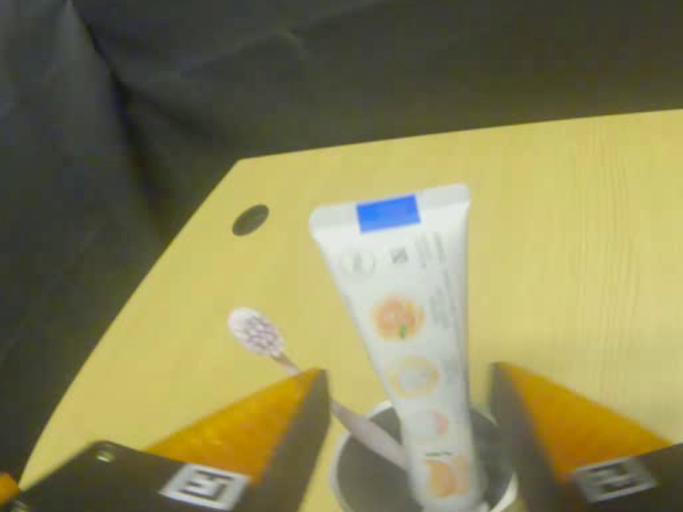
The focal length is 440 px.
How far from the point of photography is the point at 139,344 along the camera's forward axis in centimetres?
47.1

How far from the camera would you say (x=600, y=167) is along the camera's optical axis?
335mm

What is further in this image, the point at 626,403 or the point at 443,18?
the point at 443,18

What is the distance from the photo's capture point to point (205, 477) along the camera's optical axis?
3.07 inches

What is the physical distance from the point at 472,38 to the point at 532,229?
0.25m

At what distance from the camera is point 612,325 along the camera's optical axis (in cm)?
23.7

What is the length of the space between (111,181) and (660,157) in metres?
0.86

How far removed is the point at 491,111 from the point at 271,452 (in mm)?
474

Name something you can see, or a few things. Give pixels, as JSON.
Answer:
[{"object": "toothpaste", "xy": [412, 338]}]

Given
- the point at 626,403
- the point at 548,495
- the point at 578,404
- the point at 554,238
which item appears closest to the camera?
the point at 548,495

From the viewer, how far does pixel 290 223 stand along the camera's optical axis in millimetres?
512

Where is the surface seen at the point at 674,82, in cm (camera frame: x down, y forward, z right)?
(-18.8, 30.4, 33.4)

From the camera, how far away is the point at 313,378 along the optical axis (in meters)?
0.15

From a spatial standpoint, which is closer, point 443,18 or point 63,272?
point 443,18

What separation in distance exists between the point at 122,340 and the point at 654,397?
0.55 meters

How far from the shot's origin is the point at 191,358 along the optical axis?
409mm

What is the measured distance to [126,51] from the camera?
0.65m

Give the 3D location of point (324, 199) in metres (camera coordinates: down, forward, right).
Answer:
(-0.077, 0.520, -0.022)
